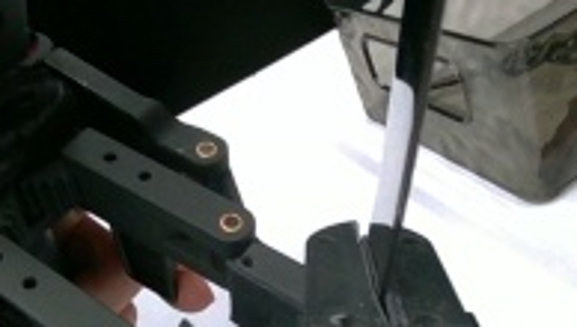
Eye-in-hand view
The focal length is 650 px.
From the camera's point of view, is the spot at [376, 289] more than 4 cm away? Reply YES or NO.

YES

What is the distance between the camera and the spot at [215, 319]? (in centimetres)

29.2 cm

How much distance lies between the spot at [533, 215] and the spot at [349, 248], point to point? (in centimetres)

19.9 cm

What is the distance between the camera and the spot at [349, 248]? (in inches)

3.9 in

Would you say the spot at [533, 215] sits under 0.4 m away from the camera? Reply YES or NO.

YES

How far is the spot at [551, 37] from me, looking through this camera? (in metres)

0.244 m

